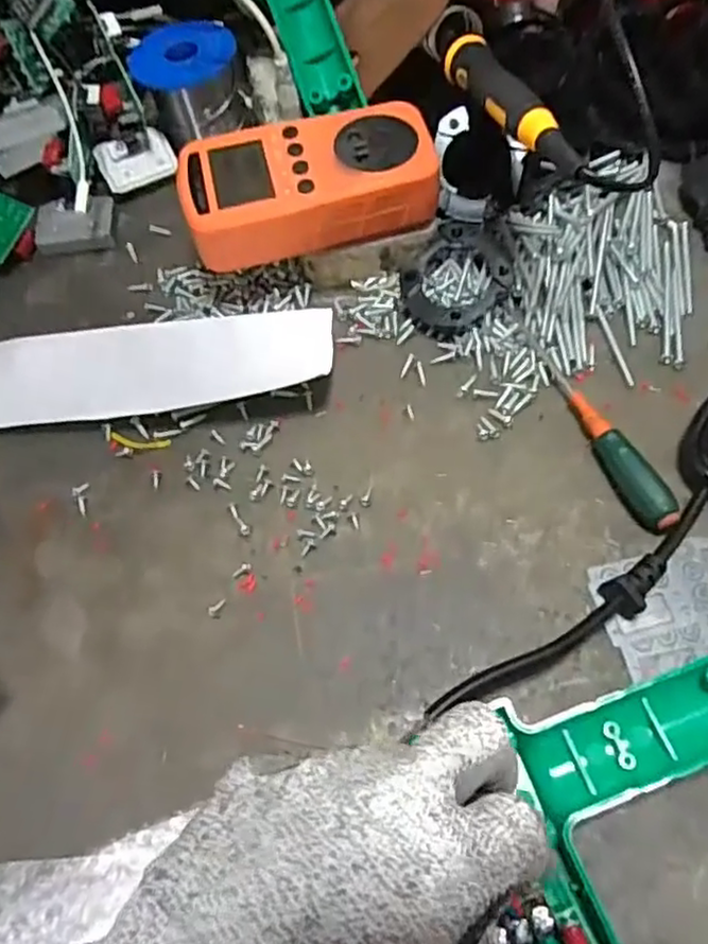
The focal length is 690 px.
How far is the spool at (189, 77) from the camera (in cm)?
42.9
